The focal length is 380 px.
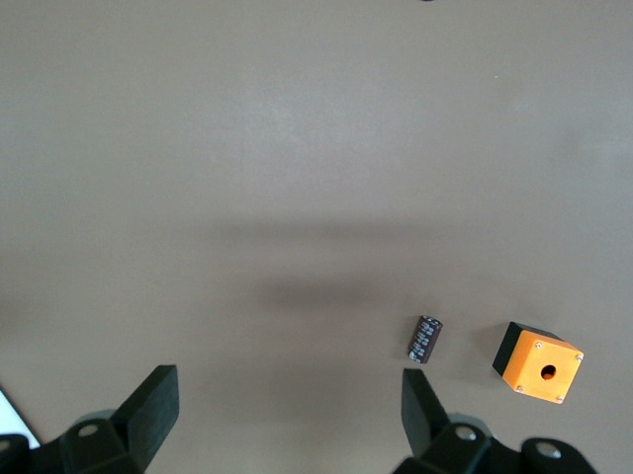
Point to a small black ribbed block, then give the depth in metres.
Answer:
[424, 338], 0.530 metres

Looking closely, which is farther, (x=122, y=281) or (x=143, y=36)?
(x=122, y=281)

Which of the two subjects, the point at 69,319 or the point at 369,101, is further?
the point at 69,319

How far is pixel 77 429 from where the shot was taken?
0.350 feet

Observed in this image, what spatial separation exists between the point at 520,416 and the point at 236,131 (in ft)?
1.946

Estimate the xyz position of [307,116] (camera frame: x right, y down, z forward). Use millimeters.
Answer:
(-15, -159, 496)

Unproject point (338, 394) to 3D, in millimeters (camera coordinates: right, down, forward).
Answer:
(30, 233, 569)

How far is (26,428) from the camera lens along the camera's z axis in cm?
56.4

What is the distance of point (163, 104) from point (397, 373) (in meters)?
0.495

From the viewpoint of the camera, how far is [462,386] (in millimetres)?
571

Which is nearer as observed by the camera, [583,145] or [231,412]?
[583,145]

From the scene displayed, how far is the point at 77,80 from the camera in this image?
0.482m

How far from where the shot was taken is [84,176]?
504 mm

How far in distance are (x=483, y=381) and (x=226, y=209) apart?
0.452m

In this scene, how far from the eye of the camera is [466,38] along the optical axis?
1.579ft

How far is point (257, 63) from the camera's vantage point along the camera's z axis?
48.3cm

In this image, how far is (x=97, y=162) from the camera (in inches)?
19.74

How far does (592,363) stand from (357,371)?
35.5cm
